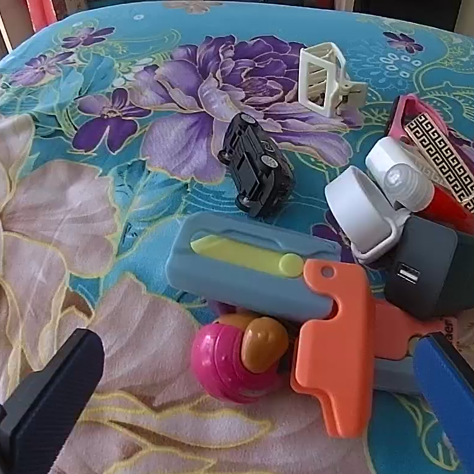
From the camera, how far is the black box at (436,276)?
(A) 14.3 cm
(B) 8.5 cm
(A)
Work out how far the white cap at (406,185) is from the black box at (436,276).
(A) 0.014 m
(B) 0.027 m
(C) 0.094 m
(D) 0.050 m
(D)
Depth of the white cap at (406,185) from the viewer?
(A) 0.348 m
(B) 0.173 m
(B)
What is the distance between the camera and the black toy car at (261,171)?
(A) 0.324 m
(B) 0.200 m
(B)
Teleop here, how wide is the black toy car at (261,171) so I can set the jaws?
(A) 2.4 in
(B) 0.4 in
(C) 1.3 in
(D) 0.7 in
(C)
